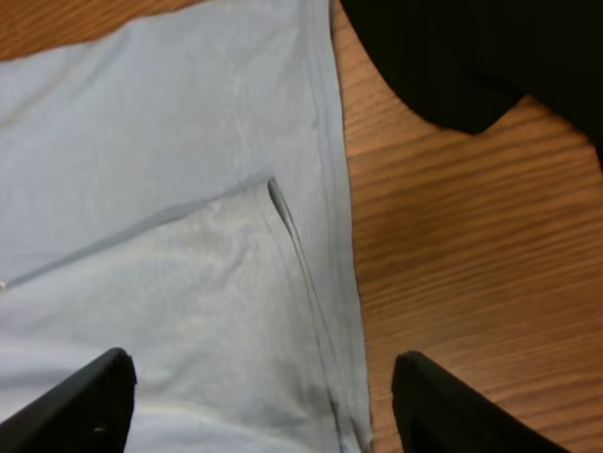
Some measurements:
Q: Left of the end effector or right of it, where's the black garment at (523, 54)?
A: right
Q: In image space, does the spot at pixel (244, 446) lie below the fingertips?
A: Yep.
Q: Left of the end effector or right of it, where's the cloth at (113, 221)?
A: left
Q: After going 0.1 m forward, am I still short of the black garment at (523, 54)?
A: Yep.
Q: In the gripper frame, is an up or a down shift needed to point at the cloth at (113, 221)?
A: down
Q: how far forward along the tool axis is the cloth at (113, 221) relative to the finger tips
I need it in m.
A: 0.181
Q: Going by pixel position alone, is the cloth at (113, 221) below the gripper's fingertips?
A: Nope.
